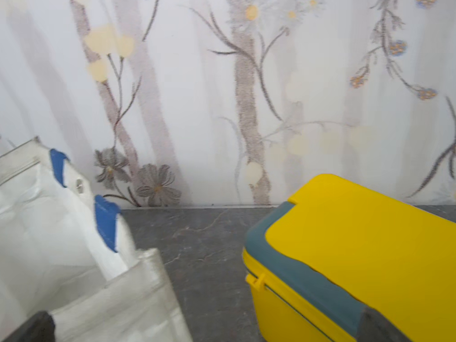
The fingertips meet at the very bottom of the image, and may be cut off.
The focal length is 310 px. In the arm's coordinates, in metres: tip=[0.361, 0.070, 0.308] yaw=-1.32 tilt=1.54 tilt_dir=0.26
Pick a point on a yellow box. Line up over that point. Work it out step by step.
Yellow box: at (345, 250)
Where the gripper would land: below the picture
Offset right in the picture: about 0.107 m
Offset up in the picture: about 0.153 m
Picture right, in the arm's axes = (cos(yaw), sin(yaw)) = (cos(-1.32), sin(-1.32)) = (0.248, -0.969)
Picture up, in the arm's axes = (-sin(yaw), cos(yaw)) = (0.969, 0.248)
Move = offset right * picture right + offset up * picture up = 0.107 * (0.248, -0.969) + 0.153 * (0.969, 0.248) = (0.175, -0.066) m
Target = tip + move = (0.361, 0.070) + (0.175, -0.066) = (0.536, 0.004) m
Length of the move = sqrt(0.175^2 + (-0.066)^2) = 0.187 m
Lined up before the move (within 0.02 m)? 0.187 >= 0.02, so no
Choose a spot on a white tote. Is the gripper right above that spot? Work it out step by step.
White tote: at (11, 245)
Where the gripper would land: below the picture
Offset right in the picture: about -0.296 m
Offset up in the picture: about 0.251 m
Picture right, in the arm's axes = (cos(yaw), sin(yaw)) = (cos(-1.32), sin(-1.32)) = (0.248, -0.969)
Picture up, in the arm's axes = (-sin(yaw), cos(yaw)) = (0.969, 0.248)
Move = offset right * picture right + offset up * picture up = -0.296 * (0.248, -0.969) + 0.251 * (0.969, 0.248) = (0.170, 0.349) m
Target = tip + move = (0.361, 0.070) + (0.170, 0.349) = (0.531, 0.419) m
Length of the move = sqrt(0.170^2 + 0.349^2) = 0.388 m
Lined up (within 0.02 m)? 0.388 >= 0.02, so no
